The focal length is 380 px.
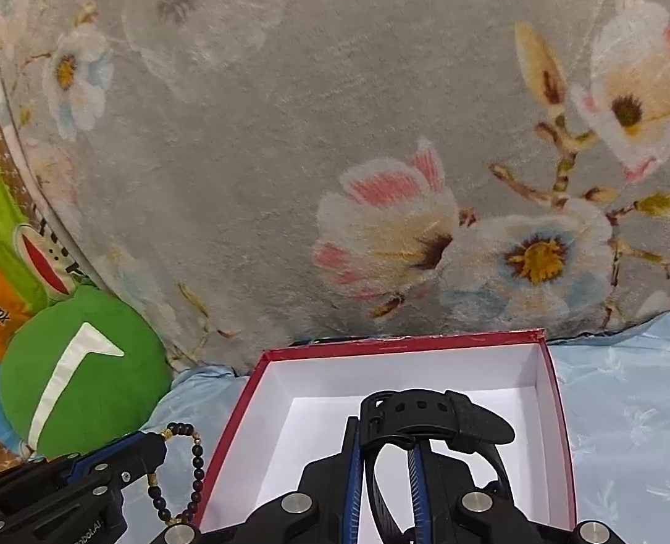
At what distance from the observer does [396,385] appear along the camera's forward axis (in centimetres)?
43.6

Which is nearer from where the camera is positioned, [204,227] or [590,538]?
[590,538]

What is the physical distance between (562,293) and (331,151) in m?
0.312

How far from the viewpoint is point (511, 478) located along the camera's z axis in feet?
1.001

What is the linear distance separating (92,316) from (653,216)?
857 mm

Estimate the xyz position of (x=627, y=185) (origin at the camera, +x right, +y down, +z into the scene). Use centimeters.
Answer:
(29.0, -10.3, 30.2)

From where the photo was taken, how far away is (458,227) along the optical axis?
1.299 ft

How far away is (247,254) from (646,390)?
518 mm

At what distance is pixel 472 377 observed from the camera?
1.307 ft

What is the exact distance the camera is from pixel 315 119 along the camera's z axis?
35.5 cm

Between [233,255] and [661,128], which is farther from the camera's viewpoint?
[233,255]

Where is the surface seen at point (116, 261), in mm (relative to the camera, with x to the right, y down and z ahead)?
(-366, -32, 568)

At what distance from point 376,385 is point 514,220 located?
0.816ft

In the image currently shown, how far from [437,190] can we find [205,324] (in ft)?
1.350

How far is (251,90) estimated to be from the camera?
1.151 ft

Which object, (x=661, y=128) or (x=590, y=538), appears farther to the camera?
(x=661, y=128)

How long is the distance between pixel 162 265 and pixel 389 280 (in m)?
0.335

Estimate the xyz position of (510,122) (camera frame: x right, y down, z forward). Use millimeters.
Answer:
(156, -146, 311)

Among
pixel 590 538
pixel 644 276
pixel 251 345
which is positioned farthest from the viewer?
pixel 251 345

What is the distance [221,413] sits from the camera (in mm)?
525

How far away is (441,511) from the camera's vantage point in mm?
69

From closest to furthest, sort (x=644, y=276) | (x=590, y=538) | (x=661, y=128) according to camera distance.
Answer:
(x=590, y=538) → (x=661, y=128) → (x=644, y=276)

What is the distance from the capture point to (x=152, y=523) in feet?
1.236
